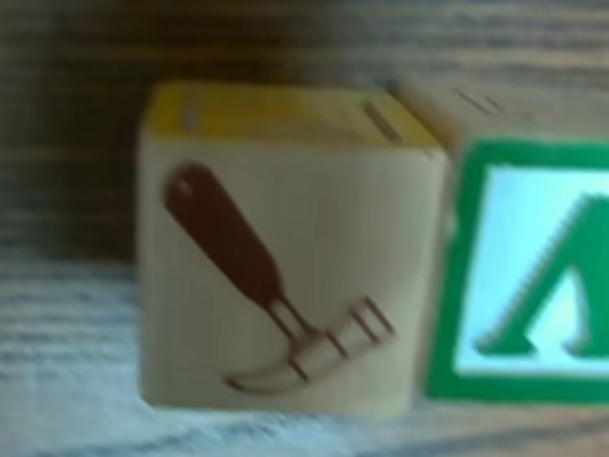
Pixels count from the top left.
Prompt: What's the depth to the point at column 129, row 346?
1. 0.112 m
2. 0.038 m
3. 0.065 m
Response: 1. 0.112 m

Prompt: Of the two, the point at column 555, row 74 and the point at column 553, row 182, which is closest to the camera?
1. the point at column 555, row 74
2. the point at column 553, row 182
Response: 2. the point at column 553, row 182

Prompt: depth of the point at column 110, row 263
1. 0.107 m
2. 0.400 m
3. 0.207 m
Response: 1. 0.107 m

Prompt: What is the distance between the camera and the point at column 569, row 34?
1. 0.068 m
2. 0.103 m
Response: 2. 0.103 m

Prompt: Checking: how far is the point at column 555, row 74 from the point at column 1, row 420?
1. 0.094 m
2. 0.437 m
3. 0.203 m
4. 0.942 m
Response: 1. 0.094 m

